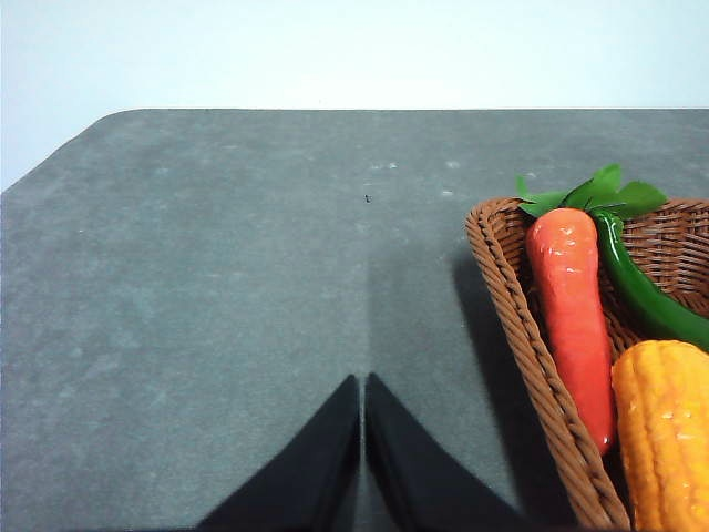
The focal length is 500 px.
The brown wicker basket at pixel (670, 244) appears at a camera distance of 33.9 centimetres.
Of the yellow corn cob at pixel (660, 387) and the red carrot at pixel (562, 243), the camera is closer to the yellow corn cob.
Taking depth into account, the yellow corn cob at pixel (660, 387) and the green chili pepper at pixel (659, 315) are 9.0 centimetres apart.
